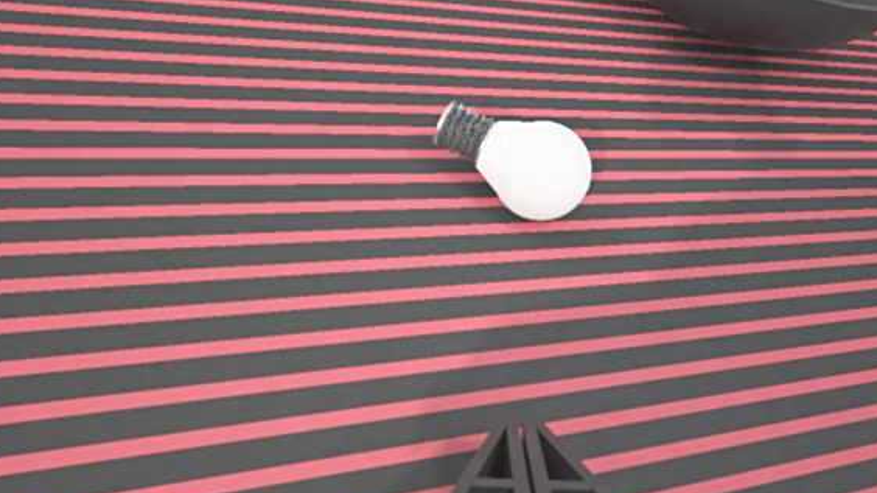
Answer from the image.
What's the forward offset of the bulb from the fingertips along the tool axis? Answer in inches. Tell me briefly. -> About 2.0 inches along the axis.
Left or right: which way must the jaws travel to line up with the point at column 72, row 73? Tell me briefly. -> Easy: left.
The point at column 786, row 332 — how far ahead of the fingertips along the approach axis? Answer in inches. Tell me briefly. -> 2.4 inches.
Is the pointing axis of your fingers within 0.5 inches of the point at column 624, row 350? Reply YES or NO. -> NO.
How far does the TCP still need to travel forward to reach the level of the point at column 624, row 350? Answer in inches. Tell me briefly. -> Roughly 1.6 inches ahead of the tips.
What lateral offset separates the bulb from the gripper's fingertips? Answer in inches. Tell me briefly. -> 0.1 inches right, more or less.
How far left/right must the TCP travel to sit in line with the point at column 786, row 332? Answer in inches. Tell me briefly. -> About 3.1 inches right.
